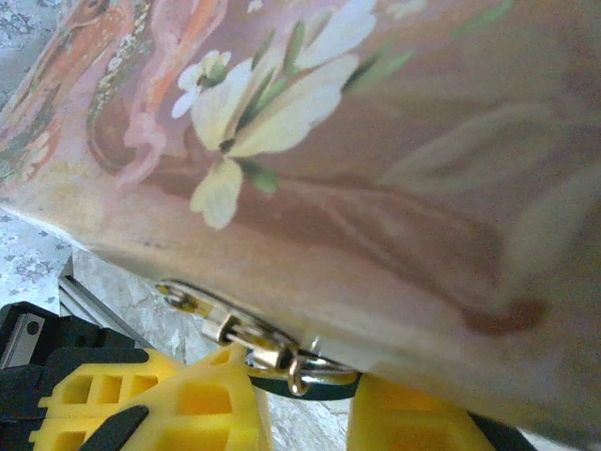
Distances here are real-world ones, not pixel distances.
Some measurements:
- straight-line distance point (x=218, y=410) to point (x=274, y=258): 3.0 centimetres
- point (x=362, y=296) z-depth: 5.9 centimetres
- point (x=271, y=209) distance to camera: 7.3 centimetres
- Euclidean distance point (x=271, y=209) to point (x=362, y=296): 2.5 centimetres
